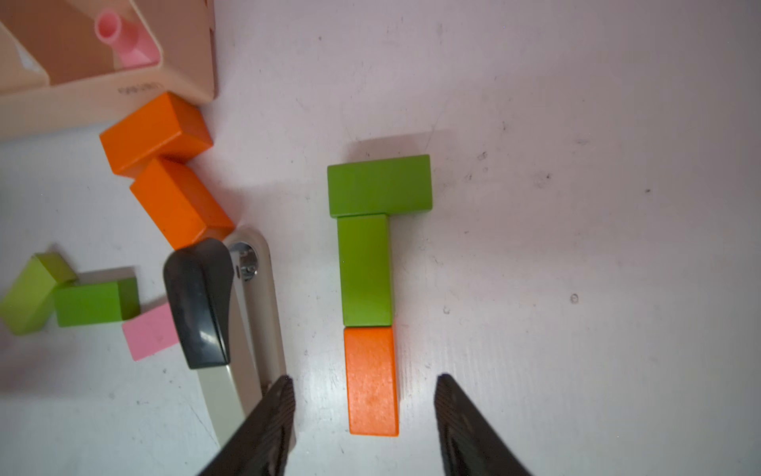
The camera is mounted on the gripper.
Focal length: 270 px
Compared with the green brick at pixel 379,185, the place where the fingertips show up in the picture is lower.
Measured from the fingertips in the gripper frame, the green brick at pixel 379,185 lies 0.005 meters right, 0.044 meters up and 0.090 meters forward.
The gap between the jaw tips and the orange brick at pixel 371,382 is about 0.067 meters.
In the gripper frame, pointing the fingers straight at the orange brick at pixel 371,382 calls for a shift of 0.001 meters right and 0.052 meters down.
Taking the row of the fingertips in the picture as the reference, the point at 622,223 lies above it.
